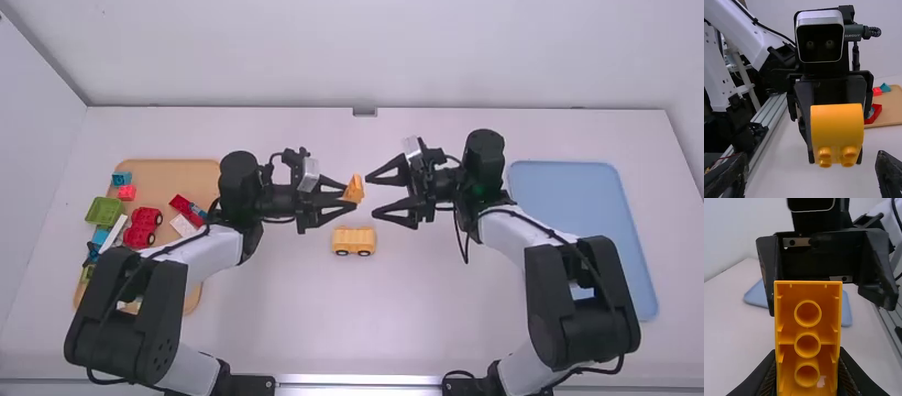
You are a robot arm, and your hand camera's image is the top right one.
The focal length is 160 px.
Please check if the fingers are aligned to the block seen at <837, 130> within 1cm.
No.

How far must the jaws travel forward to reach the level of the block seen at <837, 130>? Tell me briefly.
The approach-axis offset between the TCP and the block seen at <837, 130> is 0.3in.

